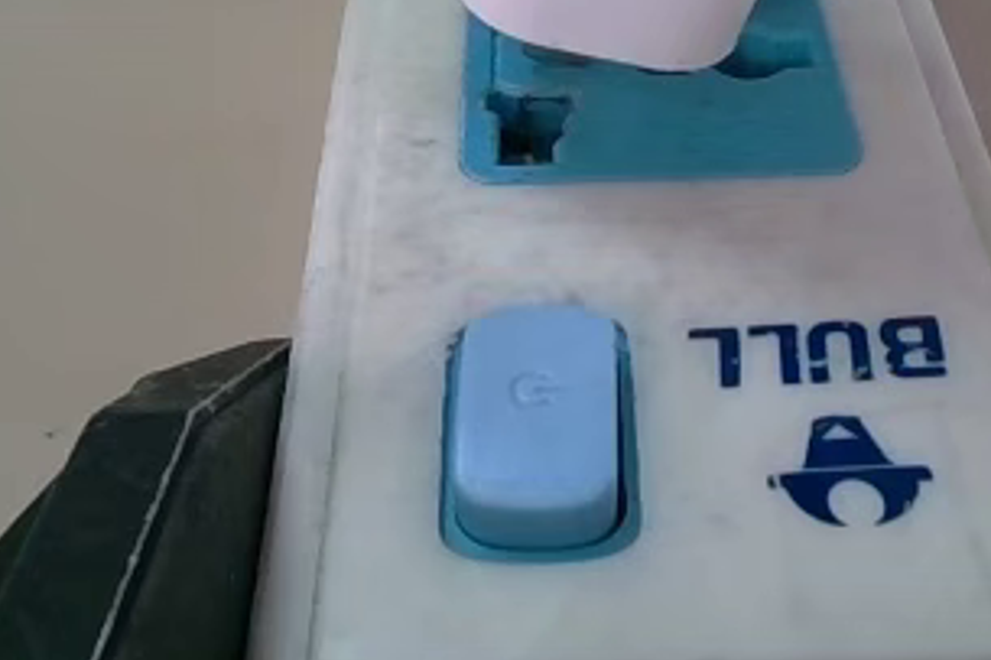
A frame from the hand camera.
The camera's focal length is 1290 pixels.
If the pale blue switch at (x=537, y=365) were pulled directly toward the power strip at (x=869, y=609), would it move to the right or left in the image? right
Scanning the photo from the right edge inward, does the power strip at (x=869, y=609) show up later than the pale blue switch at (x=537, y=365)? no
